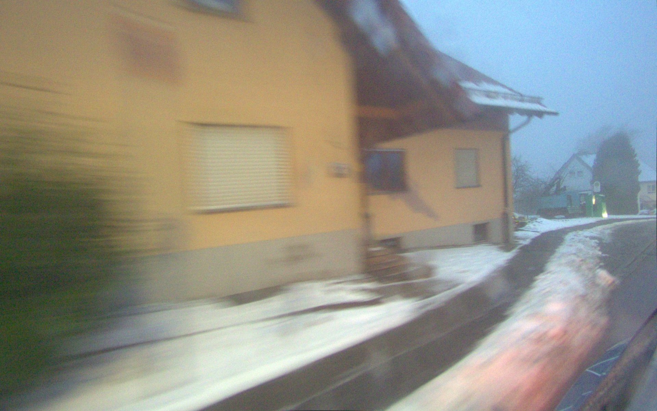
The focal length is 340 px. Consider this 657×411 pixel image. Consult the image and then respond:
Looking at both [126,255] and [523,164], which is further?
[523,164]

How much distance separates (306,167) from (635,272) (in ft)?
26.2

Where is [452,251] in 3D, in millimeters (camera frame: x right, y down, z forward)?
(3473, 1304, 9196)

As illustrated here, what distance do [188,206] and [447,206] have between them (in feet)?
27.3

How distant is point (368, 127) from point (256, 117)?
375cm

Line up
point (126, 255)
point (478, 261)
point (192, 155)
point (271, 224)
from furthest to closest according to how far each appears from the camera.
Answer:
1. point (478, 261)
2. point (271, 224)
3. point (192, 155)
4. point (126, 255)

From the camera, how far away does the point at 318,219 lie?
575 cm

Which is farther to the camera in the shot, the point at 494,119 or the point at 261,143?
the point at 494,119

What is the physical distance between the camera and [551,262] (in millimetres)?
7780

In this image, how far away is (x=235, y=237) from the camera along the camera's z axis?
5099 millimetres

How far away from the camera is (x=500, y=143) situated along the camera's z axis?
39.3 feet

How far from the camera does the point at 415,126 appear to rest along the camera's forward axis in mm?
7231

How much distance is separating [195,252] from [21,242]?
272 cm

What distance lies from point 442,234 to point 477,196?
2008 millimetres

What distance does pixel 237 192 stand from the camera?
5.16 metres

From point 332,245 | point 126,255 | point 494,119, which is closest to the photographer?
point 126,255

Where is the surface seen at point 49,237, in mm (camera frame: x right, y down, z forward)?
(-1724, 215, 2134)

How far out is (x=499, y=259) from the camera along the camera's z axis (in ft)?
27.3

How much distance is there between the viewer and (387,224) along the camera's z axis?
962cm

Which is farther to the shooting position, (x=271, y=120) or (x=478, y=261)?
(x=478, y=261)

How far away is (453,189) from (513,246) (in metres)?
2.65

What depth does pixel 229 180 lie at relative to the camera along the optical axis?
5.08 m

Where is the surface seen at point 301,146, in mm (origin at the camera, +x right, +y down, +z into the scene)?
(-378, -866, 5594)
